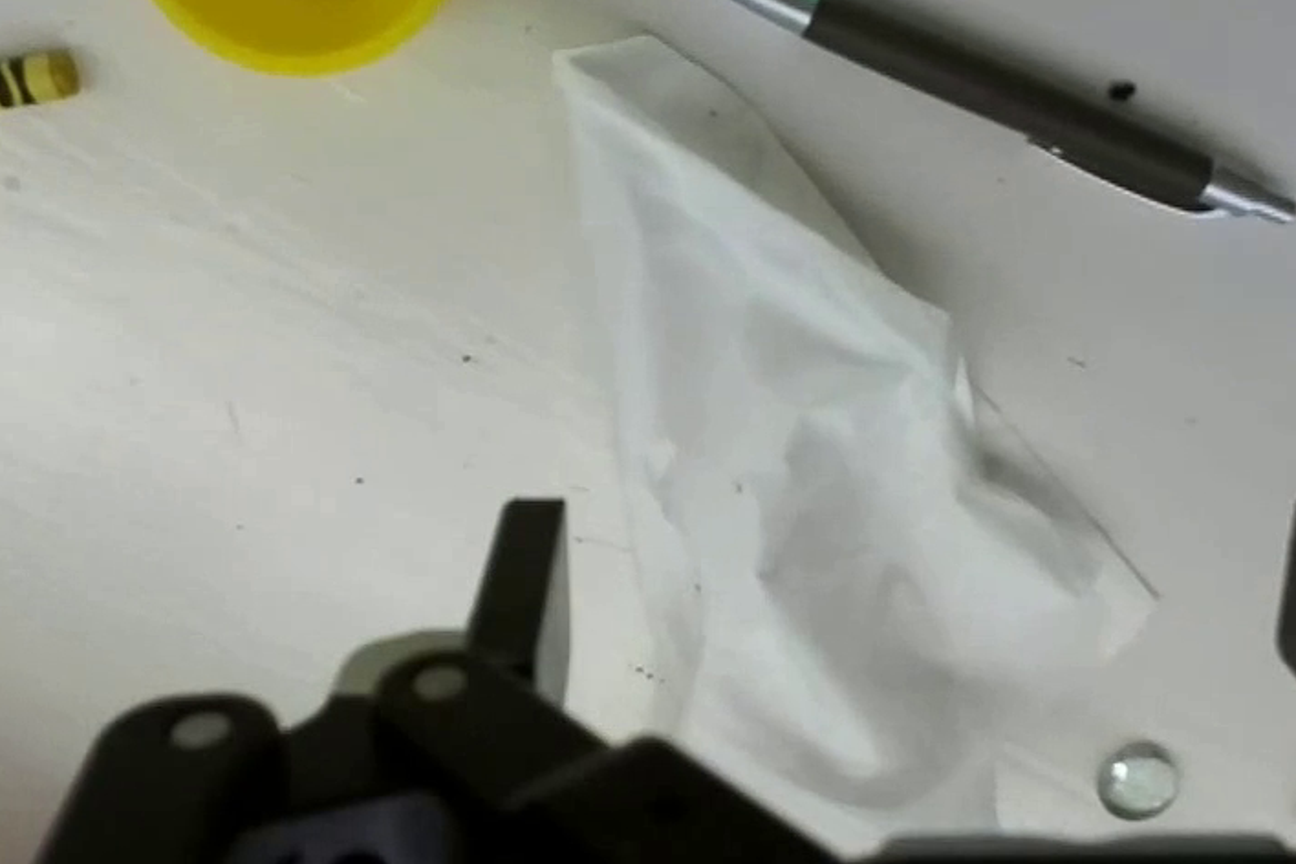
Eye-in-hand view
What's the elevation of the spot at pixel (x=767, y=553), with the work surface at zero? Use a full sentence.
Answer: Measured up from the work surface, the spot at pixel (x=767, y=553) is at 0.000 meters.
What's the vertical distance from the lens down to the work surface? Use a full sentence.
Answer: The lens's height over the work surface is 0.278 meters.
